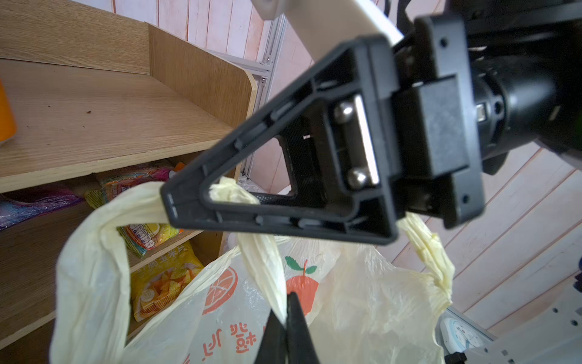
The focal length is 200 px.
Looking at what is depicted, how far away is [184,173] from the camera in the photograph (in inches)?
2.81

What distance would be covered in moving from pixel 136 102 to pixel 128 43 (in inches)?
5.93

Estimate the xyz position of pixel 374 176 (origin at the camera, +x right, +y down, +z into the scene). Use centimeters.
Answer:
(3.1, -0.4, 7.1)

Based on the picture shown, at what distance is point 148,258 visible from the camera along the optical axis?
278mm

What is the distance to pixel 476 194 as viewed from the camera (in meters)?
0.07

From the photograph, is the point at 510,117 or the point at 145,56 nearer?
the point at 510,117

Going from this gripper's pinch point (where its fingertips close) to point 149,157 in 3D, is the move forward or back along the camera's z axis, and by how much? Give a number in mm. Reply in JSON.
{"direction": "forward", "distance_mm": 114}

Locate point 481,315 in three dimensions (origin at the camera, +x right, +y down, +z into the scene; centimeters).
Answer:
(57.5, 34.8, 59.3)

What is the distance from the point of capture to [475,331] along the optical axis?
574 millimetres

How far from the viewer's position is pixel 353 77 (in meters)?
0.07

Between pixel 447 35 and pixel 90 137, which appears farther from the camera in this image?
pixel 90 137

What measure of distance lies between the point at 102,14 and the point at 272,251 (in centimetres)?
44.0

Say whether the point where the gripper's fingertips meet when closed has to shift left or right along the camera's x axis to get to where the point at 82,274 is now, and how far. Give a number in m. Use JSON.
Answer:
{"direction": "left", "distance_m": 0.073}

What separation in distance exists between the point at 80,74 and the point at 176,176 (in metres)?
0.37

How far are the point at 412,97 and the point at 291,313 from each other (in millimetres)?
83

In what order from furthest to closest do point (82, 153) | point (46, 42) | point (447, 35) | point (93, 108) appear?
point (46, 42) > point (93, 108) > point (82, 153) > point (447, 35)

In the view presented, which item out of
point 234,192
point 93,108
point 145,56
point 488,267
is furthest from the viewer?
point 488,267

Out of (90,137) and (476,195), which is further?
(90,137)

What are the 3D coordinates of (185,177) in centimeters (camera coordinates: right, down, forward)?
(-3.5, -0.3, 7.2)

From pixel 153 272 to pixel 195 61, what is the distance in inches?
14.30

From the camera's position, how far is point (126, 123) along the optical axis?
23.3cm

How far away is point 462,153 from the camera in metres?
0.07

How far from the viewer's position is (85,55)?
0.31m

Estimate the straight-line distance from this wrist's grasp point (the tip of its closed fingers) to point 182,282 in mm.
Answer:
378

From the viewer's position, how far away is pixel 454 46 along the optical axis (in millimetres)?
63

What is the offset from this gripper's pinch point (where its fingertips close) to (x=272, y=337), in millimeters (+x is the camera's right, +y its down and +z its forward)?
(-3, -4, -26)
